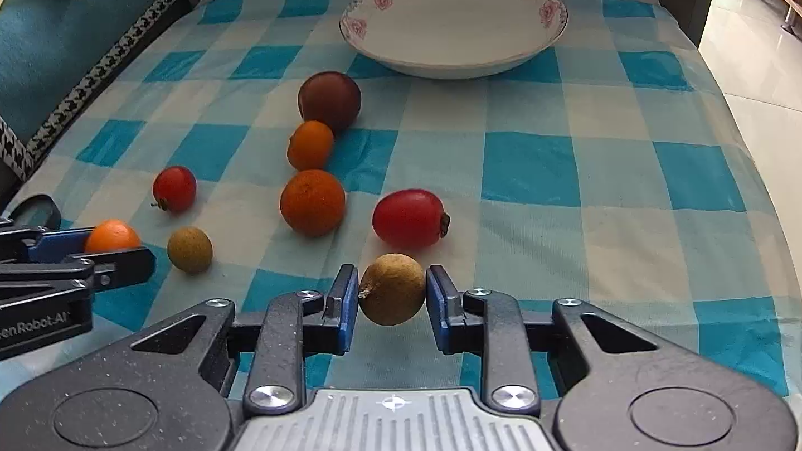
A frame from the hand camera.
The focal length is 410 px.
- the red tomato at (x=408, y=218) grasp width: 3.5 centimeters
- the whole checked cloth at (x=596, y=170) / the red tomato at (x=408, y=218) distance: 11.6 centimeters
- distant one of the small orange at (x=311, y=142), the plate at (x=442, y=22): the plate
